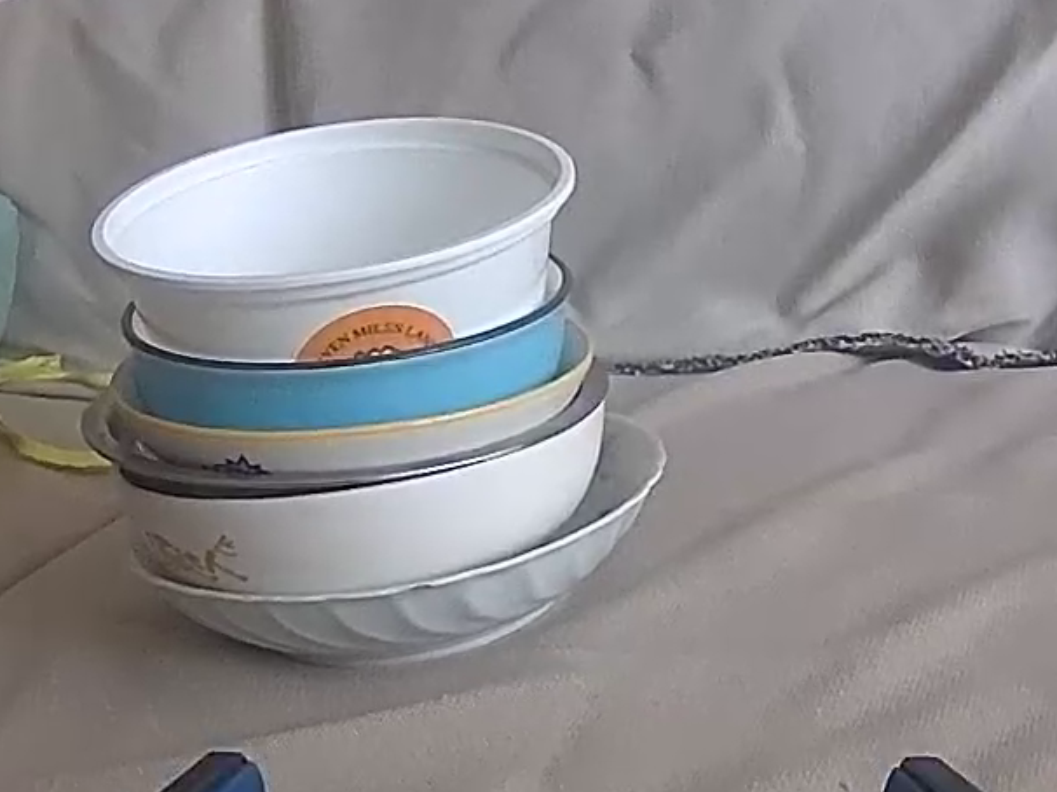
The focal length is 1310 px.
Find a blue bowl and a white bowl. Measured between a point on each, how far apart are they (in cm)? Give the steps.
Blue bowl: pixel (379, 389), depth ≈ 35.1 cm
White bowl: pixel (253, 217), depth ≈ 41.9 cm
Gap across the image ≈ 8.1 cm
Depth gap = 41.9 − 35.1 = 6.8 cm
Straight-line distance = √(gap across the image² + depth gap²) = √(8.1² + 6.8²) = 10.6 cm
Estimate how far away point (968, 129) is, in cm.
67.5
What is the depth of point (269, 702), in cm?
37.4
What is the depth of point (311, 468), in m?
0.354
